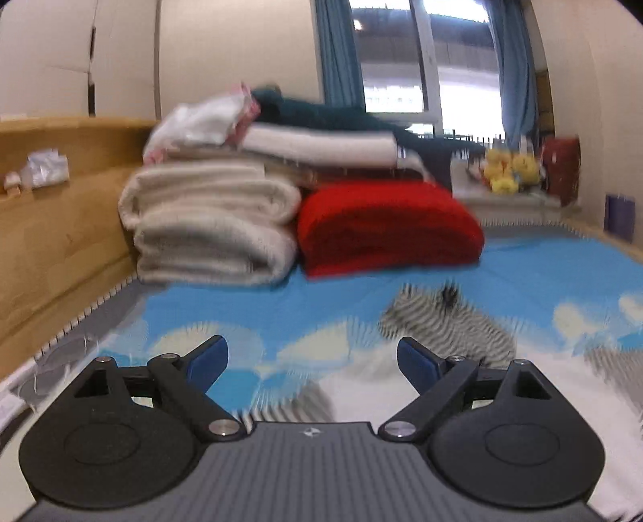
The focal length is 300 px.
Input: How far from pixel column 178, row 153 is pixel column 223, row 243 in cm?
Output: 32.3cm
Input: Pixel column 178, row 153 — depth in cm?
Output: 78.6cm
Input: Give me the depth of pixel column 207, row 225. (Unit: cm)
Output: 75.9cm
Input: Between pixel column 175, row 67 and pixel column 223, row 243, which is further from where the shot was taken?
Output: pixel column 175, row 67
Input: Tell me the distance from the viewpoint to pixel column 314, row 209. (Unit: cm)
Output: 75.7cm
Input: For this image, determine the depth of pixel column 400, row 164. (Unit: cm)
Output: 83.5cm
